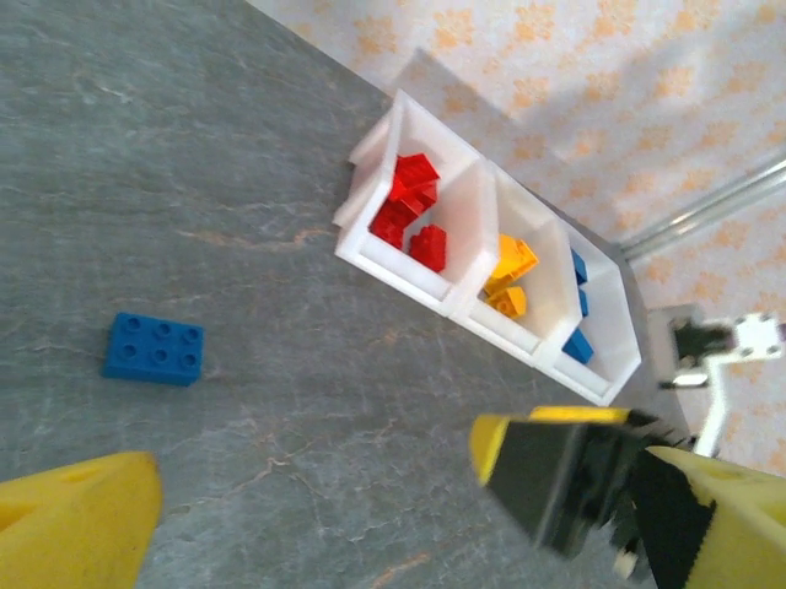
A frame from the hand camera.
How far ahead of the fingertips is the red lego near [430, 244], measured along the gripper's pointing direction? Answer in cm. Around 36.2 centimeters
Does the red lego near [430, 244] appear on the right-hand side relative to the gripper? Yep
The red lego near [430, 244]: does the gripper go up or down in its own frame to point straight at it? Down
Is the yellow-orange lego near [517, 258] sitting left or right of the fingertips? Right
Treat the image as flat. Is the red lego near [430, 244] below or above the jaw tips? Above
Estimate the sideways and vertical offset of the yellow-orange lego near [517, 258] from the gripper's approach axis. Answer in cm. 12.3 centimeters right and 10.3 centimeters down
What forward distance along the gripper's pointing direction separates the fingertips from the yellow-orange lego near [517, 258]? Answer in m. Around 0.380 meters
